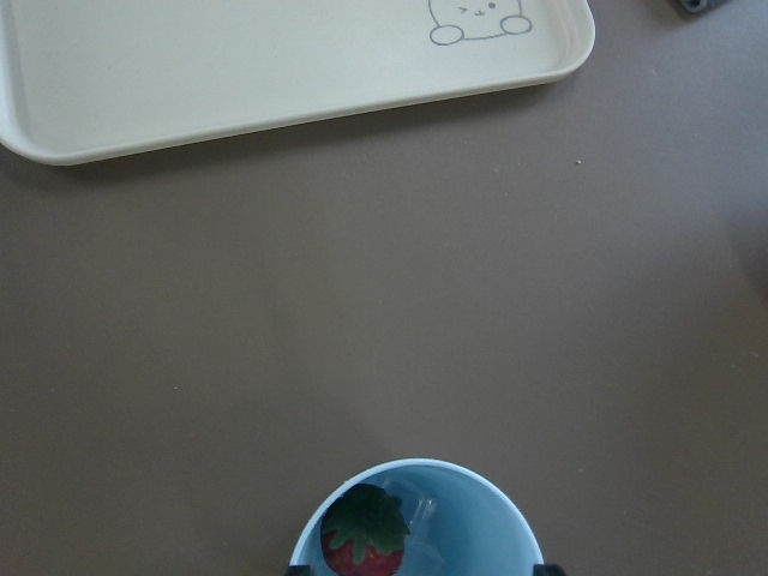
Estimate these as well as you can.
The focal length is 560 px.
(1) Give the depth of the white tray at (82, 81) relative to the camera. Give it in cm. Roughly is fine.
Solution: 27
